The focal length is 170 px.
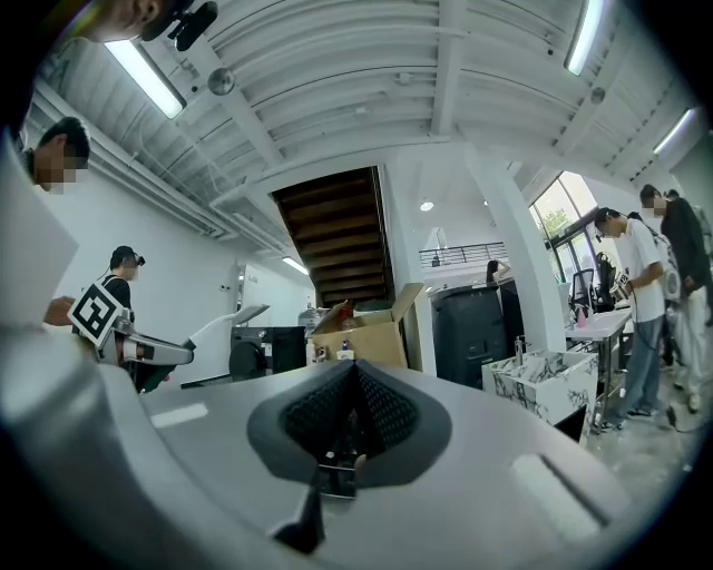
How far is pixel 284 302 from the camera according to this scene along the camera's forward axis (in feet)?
12.707

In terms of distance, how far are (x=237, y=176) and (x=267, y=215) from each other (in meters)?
0.644

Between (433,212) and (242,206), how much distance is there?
6573mm

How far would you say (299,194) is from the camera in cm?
187.2

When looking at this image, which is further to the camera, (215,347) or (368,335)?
(215,347)

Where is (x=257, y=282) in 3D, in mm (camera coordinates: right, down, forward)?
(-1965, 40, 3082)

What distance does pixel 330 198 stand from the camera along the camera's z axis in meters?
2.000

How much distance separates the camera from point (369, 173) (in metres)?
1.731

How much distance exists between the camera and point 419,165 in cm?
425.8

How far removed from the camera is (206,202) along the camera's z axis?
168.7cm

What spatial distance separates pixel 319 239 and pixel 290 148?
4.149 ft

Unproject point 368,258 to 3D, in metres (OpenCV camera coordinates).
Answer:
(0.174, -0.321, 2.502)

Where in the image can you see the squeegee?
(247, 315)

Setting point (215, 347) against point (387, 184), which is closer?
point (387, 184)

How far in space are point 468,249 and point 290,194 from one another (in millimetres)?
6661

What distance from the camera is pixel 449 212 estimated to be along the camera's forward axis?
612.3cm

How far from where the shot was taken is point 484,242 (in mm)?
5931

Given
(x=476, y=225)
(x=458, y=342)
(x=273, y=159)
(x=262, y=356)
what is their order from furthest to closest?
(x=476, y=225) > (x=273, y=159) > (x=262, y=356) > (x=458, y=342)
